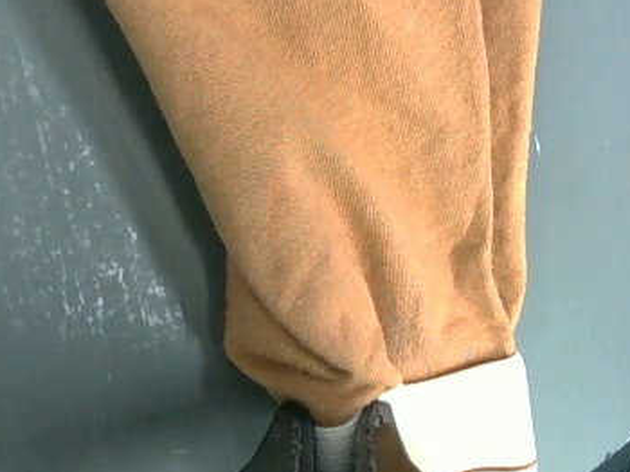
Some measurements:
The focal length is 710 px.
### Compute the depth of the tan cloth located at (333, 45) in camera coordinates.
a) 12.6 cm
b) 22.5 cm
a

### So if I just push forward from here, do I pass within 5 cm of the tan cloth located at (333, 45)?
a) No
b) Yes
a

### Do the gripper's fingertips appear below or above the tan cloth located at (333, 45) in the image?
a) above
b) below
b

